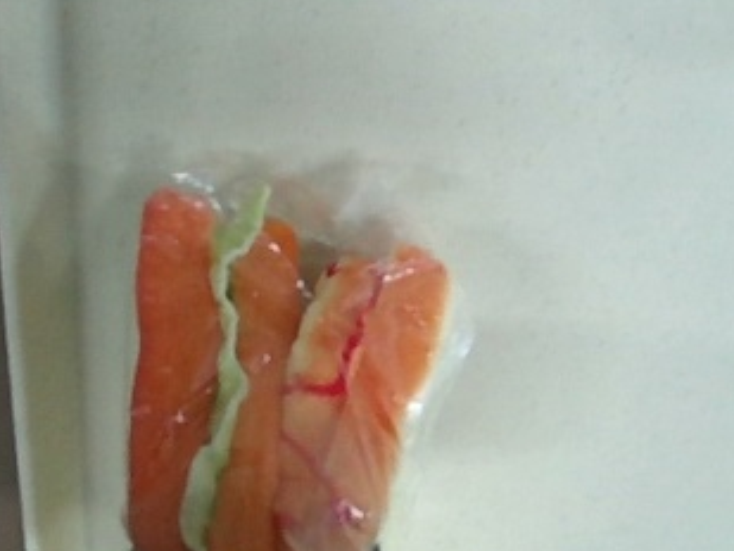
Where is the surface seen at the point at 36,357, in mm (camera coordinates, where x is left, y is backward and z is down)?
(69, -192, 17)

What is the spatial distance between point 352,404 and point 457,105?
6.5cm

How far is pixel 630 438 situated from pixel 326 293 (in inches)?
3.57

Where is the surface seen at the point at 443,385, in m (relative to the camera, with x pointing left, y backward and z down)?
(-0.016, -0.197, 0.023)

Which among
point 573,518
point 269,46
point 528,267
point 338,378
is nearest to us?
point 338,378

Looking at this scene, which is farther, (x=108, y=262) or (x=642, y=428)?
(x=642, y=428)

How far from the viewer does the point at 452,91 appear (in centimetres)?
16.7

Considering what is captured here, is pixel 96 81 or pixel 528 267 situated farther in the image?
pixel 528 267

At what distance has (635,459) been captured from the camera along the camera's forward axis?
20.8 cm

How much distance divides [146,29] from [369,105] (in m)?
0.042

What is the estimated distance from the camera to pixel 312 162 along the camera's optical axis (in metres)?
0.173

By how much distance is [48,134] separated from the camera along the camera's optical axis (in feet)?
0.553

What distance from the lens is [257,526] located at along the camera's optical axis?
0.376 feet

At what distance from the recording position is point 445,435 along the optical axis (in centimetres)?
20.3

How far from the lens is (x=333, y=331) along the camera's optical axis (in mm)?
140

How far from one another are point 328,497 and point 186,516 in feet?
0.061

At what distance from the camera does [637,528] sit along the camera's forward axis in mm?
217

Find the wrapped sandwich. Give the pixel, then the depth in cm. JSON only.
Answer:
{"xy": [271, 480], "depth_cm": 12.0}
